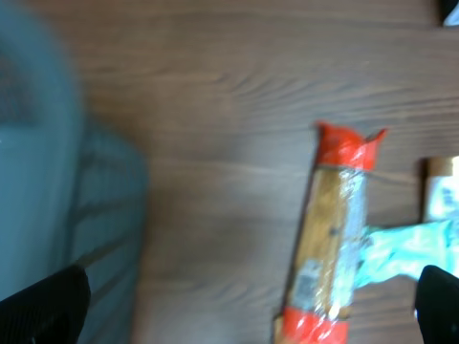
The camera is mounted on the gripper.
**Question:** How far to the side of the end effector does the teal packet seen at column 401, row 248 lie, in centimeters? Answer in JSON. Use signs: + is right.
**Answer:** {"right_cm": 19.2}

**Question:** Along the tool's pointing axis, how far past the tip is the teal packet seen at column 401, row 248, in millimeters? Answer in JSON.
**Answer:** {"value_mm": 235}

